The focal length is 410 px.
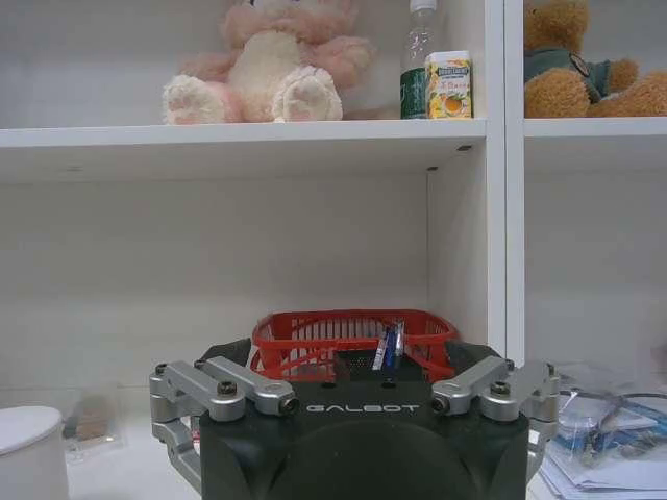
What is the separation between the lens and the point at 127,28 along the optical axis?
623 millimetres

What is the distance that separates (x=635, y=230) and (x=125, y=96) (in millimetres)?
829

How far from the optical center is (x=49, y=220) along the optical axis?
631 millimetres

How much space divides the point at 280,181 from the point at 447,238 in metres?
0.265

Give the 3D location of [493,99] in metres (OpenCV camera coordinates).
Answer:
(0.162, -0.151, 0.397)

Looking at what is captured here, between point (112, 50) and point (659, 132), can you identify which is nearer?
point (659, 132)

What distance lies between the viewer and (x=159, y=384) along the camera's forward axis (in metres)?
0.160

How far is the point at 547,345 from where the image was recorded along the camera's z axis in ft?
2.130

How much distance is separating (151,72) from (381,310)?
515mm

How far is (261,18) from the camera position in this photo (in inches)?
20.25

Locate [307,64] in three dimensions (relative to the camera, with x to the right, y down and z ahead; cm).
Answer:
(-2.6, -24.1, 51.6)

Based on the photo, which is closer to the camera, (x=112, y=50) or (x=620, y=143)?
(x=620, y=143)

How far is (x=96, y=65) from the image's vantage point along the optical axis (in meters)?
0.625

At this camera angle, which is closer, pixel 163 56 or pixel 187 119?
pixel 187 119

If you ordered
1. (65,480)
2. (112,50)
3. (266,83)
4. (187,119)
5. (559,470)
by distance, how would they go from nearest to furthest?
(65,480) < (559,470) < (187,119) < (266,83) < (112,50)

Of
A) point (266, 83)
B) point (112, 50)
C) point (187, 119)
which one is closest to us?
point (187, 119)

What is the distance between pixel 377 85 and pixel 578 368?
532 mm

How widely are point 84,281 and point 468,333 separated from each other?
572 mm

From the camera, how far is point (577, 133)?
0.399 meters

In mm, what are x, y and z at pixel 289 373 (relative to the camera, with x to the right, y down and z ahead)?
(-45, 138, 465)

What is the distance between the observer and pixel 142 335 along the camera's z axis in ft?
2.105

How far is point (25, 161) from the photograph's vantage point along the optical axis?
46.3cm

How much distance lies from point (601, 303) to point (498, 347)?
35.7cm
